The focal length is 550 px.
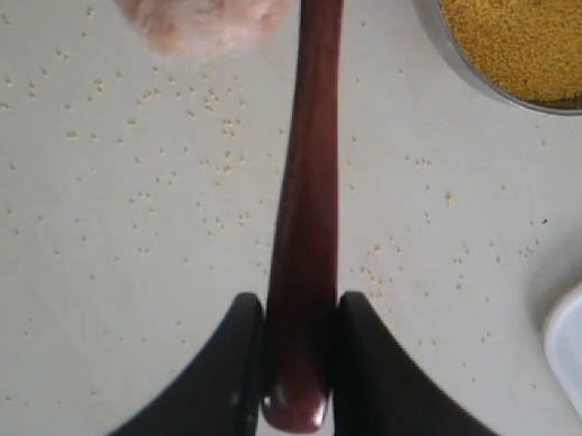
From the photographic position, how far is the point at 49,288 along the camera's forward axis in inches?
11.23

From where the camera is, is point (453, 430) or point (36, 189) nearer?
point (453, 430)

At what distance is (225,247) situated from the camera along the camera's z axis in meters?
0.293

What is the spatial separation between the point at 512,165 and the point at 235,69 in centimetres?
16.0

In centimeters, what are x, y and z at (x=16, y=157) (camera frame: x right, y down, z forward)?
(-12.9, -2.9, 26.6)

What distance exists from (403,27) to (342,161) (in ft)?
0.244

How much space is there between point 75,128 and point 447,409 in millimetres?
236

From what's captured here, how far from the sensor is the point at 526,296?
0.328 metres

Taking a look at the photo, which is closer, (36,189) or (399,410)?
(399,410)

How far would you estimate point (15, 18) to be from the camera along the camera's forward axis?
9.82 inches

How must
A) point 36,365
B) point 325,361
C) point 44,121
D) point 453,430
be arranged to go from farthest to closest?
1. point 36,365
2. point 44,121
3. point 325,361
4. point 453,430

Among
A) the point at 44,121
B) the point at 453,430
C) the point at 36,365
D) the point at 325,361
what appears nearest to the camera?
the point at 453,430

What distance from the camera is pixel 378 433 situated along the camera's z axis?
0.072m

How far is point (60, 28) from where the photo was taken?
25.3cm

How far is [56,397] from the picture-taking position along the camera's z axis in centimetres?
30.1

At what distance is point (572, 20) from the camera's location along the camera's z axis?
9.57 inches

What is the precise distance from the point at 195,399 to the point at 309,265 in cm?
3.7

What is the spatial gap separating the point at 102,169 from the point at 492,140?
0.204 meters

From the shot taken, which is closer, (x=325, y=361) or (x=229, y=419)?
(x=229, y=419)

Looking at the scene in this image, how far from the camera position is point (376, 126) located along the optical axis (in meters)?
0.287

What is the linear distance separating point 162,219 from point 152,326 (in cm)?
5.9

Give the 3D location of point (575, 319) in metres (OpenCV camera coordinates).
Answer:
(0.170, 0.060, 0.335)

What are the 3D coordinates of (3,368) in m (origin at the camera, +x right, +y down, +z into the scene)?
(-0.146, 0.076, 0.293)
